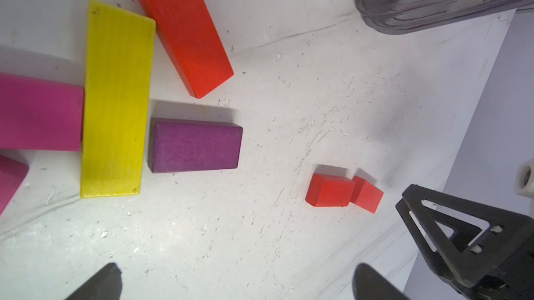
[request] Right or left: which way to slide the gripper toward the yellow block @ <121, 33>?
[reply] Going by the photo, left.
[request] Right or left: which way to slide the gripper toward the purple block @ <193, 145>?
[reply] Going by the photo, left.
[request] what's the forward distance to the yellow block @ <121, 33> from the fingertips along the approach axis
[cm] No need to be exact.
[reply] Around 6 cm forward.
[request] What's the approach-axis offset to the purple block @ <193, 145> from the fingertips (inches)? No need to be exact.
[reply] The purple block @ <193, 145>: 3 in.
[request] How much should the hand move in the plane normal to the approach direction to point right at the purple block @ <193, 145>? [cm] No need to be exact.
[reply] Move 3 cm left and 2 cm up.
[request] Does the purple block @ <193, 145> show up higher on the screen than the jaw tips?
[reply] Yes.
